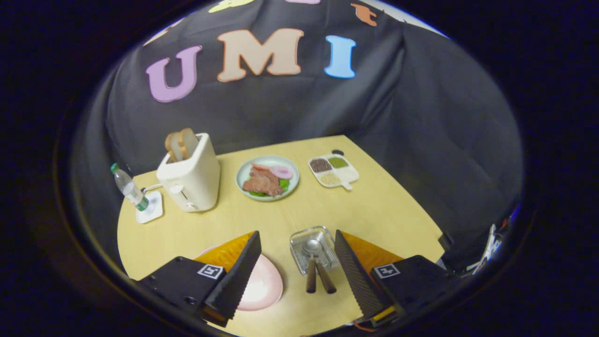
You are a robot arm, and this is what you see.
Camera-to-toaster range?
276 millimeters.

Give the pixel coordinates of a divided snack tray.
column 333, row 170

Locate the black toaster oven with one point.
This photo doesn't show any black toaster oven.

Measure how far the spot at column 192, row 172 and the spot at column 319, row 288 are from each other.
Close to 398 millimeters.

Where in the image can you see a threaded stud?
No threaded stud in view, so I can't say.

